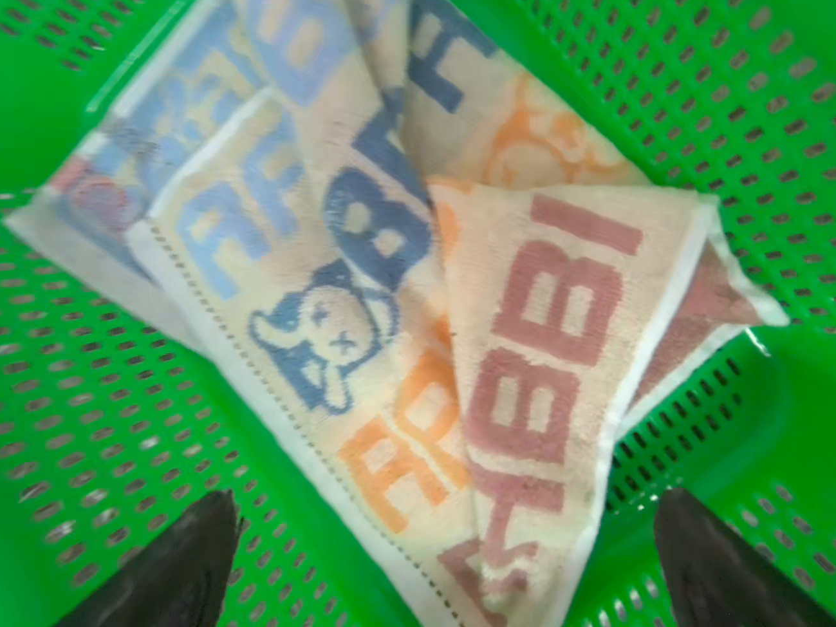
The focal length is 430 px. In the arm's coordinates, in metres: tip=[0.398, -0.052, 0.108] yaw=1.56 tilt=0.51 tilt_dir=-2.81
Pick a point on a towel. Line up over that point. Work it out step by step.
Towel: at (333, 195)
Spot straight below the gripper: (471, 419)
Offset right in the picture ≈ -0.050 m
Offset up in the picture ≈ 0.075 m
Picture right, in the arm's axes = (cos(yaw), sin(yaw)) = (cos(1.56), sin(1.56)) = (0.011, 1.000)
Picture up, in the arm's axes = (-sin(yaw), cos(yaw)) = (-1.000, 0.011)
Move = offset right × picture right + offset up × picture up = -0.050 × (0.011, 1.000) + 0.075 × (-1.000, 0.011) = (-0.076, -0.049) m
Goal = tip + move = (0.398, -0.052) + (-0.076, -0.049) = (0.322, -0.101) m
Length of the move = √((-0.076)² + (-0.049)²) = 0.090 m
Lined up already (within 0.02 m)? 0.090 ≥ 0.02, so no
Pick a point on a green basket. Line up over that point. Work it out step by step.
Green basket: at (744, 20)
Spot straight below the gripper: (471, 419)
Offset right in the picture ≈ 0.071 m
Offset up in the picture ≈ 0.107 m
Picture right, in the arm's axes = (cos(yaw), sin(yaw)) = (cos(1.56), sin(1.56)) = (0.011, 1.000)
Picture up, in the arm's axes = (-sin(yaw), cos(yaw)) = (-1.000, 0.011)
Move = offset right × picture right + offset up × picture up = 0.071 × (0.011, 1.000) + 0.107 × (-1.000, 0.011) = (-0.106, 0.072) m
Goal = tip + move = (0.398, -0.052) + (-0.106, 0.072) = (0.292, 0.020) m
Length of the move = √((-0.106)² + 0.072²) = 0.128 m
Lined up already (within 0.02 m)? 0.128 ≥ 0.02, so no
